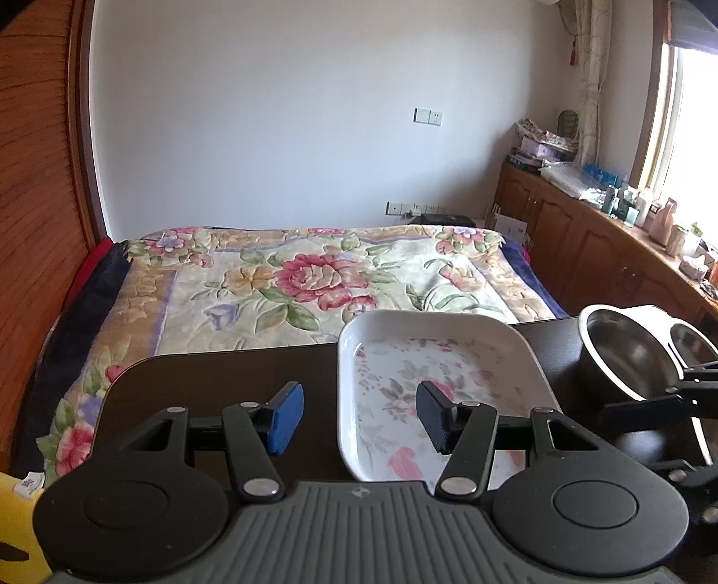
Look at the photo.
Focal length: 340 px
Estimate, in the real 3D scene, the distance from the surface at (419, 327) to the dark bench at (215, 382). Not visible? Then just say 'not visible'.
Answer: Approximately 0.5 feet.
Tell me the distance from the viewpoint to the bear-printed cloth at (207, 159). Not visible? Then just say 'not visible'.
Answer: not visible
